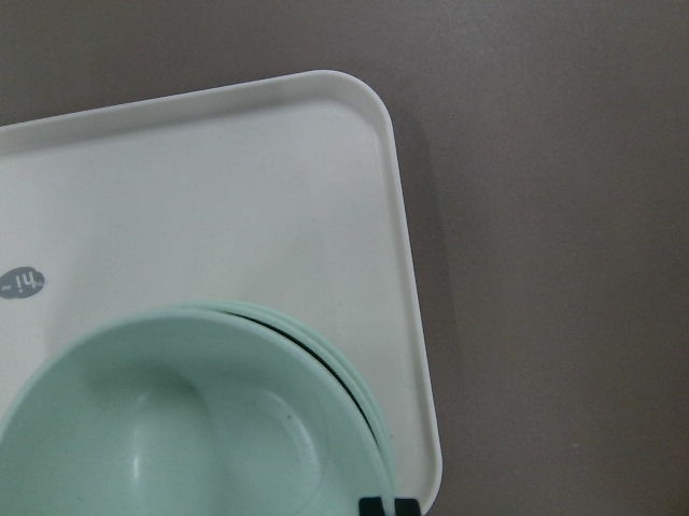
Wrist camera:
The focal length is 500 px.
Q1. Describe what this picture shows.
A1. Seen from above, a stack of round bowl-like containers sits on a tray with rounded corners, with small dark gripper tips at the bottom edge.

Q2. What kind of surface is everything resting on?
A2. It is a plain, smooth, grey-brown surface.

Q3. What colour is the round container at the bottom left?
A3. Pale mint green

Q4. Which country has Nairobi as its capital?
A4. Kenya

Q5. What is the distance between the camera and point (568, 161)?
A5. 23.8 centimetres.

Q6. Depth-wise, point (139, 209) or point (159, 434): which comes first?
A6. Point (159, 434).

